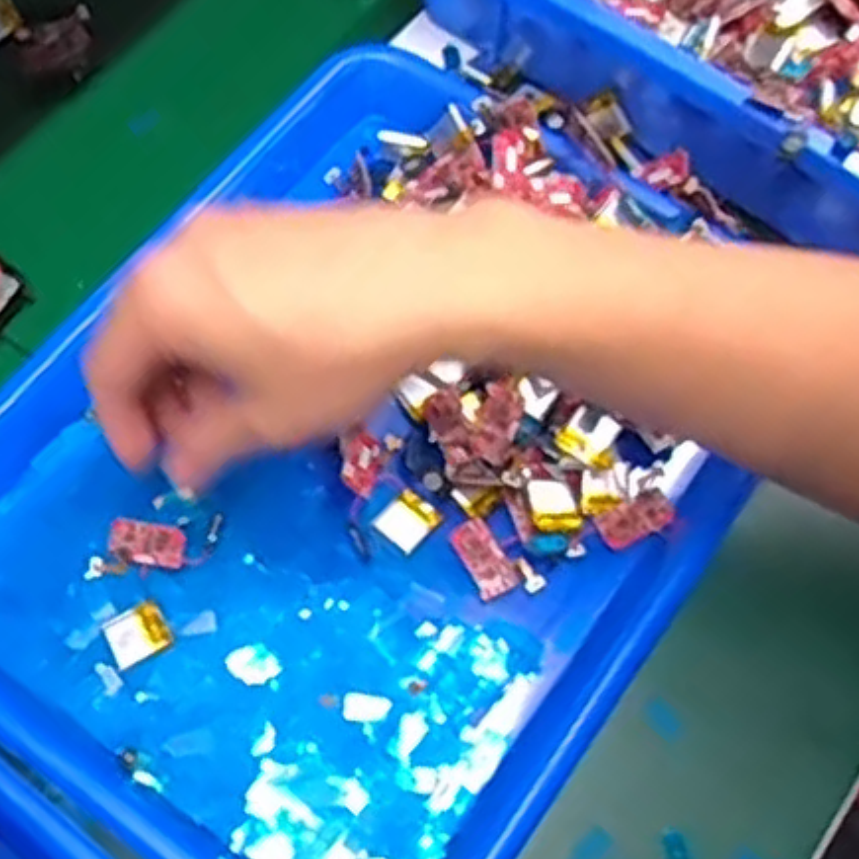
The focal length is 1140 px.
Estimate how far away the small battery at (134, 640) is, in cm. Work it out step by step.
Endpoints: (109, 650), (166, 620)
True size ≈ 2.4 cm
Size in the image = √((166 - 109)² + (650 - 620)²) = 64 px
Distance = focal length · true size / size in the image = 1140 · 2.4 / 64 = 42.8 cm
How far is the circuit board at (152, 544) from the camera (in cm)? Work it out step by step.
Endpoints: (108, 538), (187, 550)
True size ≈ 3.0 cm
Size in the image = √((187 - 108)² + (550 - 538)²) = 80 px
Distance = focal length · true size / size in the image = 1140 · 3.0 / 80 = 42.8 cm
